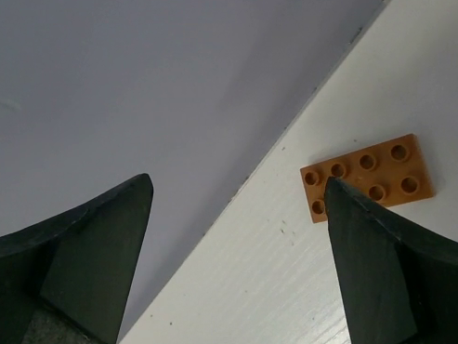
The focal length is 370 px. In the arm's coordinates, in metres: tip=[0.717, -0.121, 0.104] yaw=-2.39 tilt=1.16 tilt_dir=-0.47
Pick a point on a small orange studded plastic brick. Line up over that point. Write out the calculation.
Small orange studded plastic brick: pixel (389, 172)
Spot straight below the gripper: (314, 189)
Offset right in the image: about 0.041 m
Offset up in the image: about 0.008 m
Image right, in the arm's axes = (cos(yaw), sin(yaw)) = (cos(-2.39), sin(-2.39)) = (-0.731, -0.683)
Image up, in the arm's axes = (-sin(yaw), cos(yaw)) = (0.683, -0.731)
Move = offset right * image right + offset up * image up = 0.041 * (-0.731, -0.683) + 0.008 * (0.683, -0.731) = (-0.025, -0.034) m
New position = tip + move = (0.717, -0.121) + (-0.025, -0.034) = (0.692, -0.155) m
Distance to move = sqrt((-0.025)^2 + (-0.034)^2) = 0.042 m
Lined up before the move (within 0.02 m)? 0.042 >= 0.02, so no
